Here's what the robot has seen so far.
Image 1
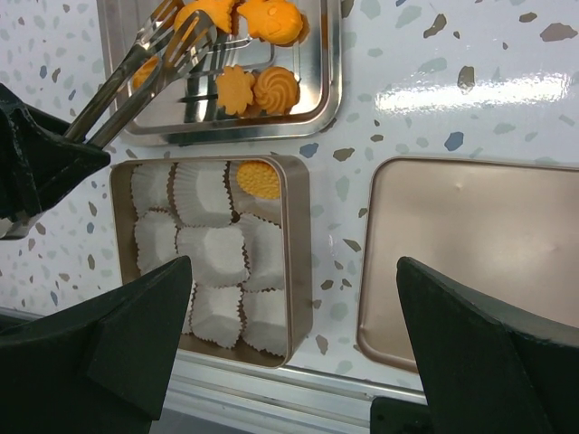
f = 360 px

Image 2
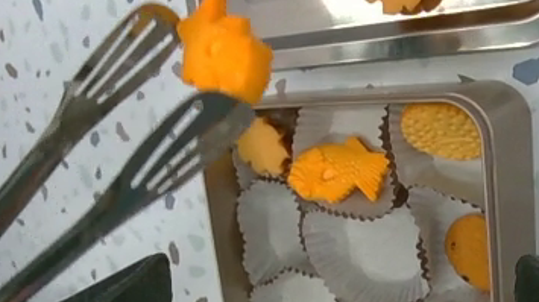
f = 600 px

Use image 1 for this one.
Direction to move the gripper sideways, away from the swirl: right.
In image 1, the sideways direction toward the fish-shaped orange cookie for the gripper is left.
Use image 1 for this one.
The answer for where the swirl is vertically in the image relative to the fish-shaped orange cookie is down.
